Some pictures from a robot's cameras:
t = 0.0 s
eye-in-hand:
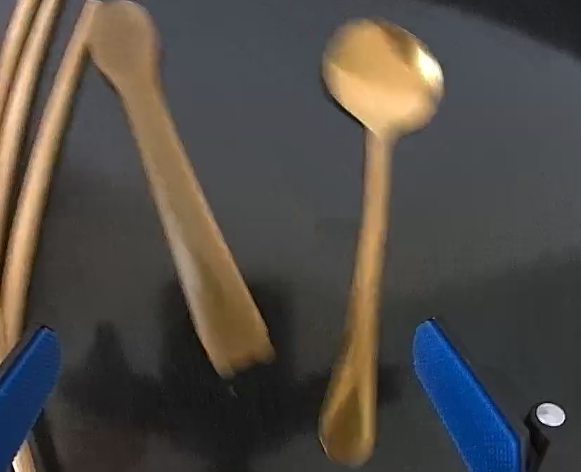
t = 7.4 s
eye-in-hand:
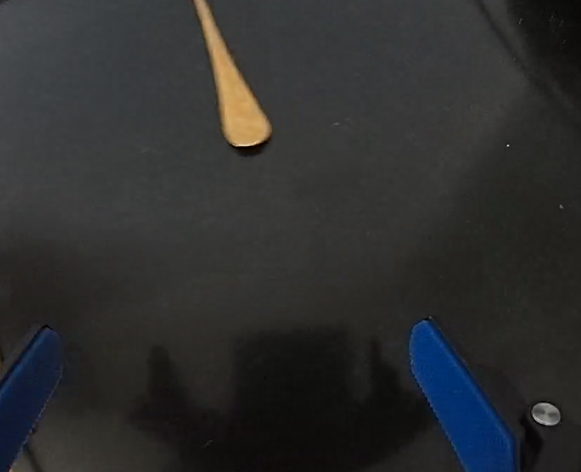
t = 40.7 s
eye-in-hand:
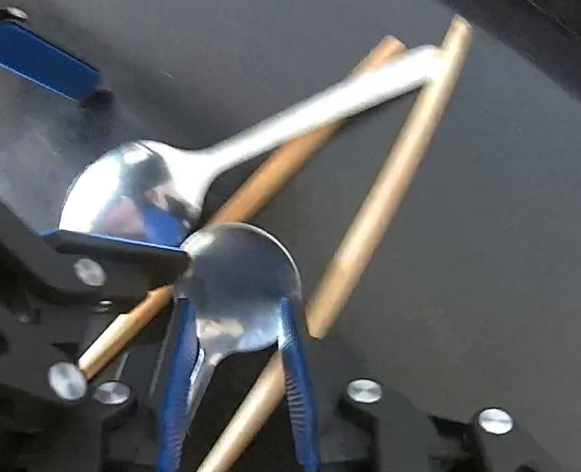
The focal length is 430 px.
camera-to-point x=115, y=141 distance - 7 inches.
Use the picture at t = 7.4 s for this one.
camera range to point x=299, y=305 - 7 inches.
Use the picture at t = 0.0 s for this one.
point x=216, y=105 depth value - 6 inches.
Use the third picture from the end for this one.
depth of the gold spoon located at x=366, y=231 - 6 inches.
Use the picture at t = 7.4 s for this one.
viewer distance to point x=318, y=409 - 7 inches.
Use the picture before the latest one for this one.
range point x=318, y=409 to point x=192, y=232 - 4 inches.
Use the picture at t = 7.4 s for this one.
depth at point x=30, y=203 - 8 inches.
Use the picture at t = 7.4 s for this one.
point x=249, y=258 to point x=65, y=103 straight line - 5 inches.
